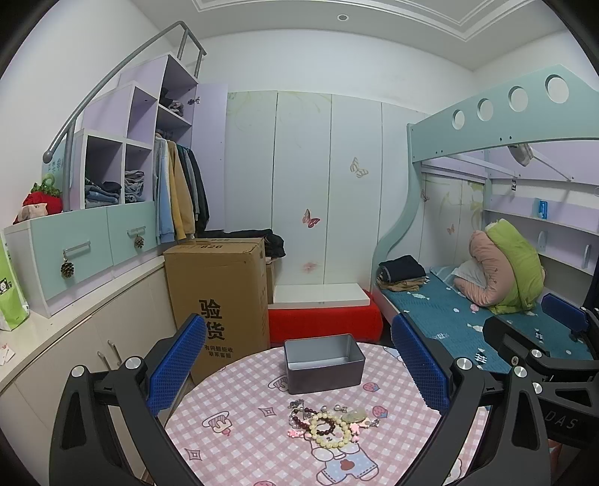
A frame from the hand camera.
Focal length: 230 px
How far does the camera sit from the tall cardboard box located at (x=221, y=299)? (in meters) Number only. 0.99
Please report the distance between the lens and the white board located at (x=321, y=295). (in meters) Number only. 1.57
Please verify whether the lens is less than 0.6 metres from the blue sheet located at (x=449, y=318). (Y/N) N
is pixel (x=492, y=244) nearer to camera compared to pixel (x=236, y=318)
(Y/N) N
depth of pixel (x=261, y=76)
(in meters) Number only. 1.40
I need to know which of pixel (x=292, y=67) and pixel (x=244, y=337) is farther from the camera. pixel (x=292, y=67)
